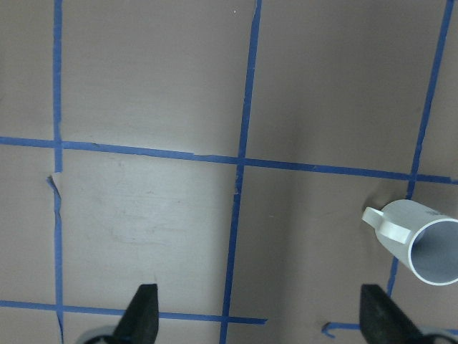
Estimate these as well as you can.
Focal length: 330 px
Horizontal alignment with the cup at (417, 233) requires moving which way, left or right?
right
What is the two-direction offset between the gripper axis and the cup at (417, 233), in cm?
right: 20.5, down: 3.6
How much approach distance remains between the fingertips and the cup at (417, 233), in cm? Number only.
22.1
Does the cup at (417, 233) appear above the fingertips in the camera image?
yes
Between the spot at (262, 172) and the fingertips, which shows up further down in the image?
the fingertips
